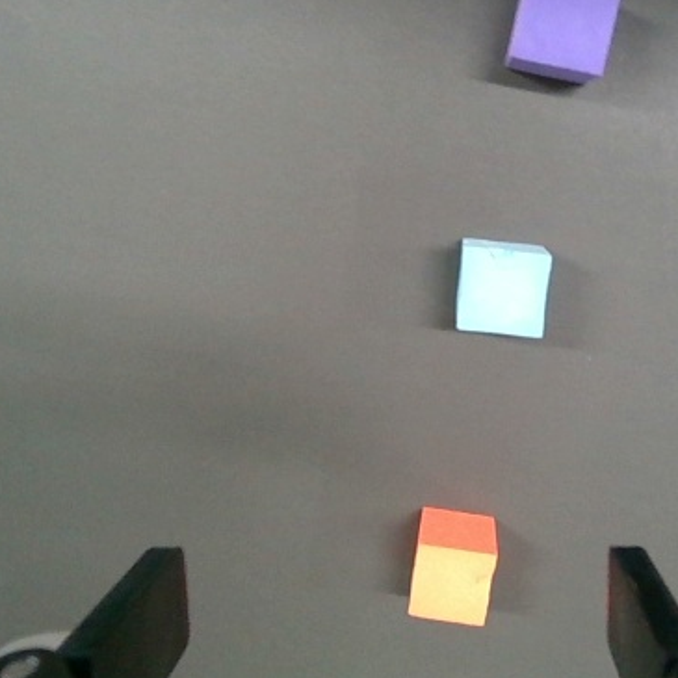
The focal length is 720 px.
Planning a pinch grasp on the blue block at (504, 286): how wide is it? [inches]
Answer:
Probably around 2.4 in.
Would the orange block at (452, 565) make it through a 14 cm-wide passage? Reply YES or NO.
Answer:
YES.
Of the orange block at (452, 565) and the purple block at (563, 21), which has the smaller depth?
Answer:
The purple block is the nearer one.
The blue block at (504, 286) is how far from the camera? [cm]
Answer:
Around 50.1 cm.
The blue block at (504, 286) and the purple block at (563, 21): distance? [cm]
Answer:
It's about 18.0 cm.
